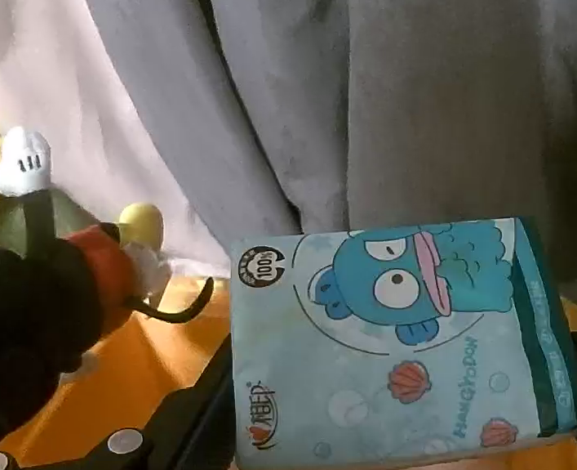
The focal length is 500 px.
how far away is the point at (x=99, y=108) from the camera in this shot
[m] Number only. 0.430
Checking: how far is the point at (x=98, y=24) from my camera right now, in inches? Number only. 12.5
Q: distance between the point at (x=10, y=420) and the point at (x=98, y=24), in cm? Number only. 28.1
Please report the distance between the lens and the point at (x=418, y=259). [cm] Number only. 10.4
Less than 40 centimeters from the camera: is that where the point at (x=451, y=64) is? Yes
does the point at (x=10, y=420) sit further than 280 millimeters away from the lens No
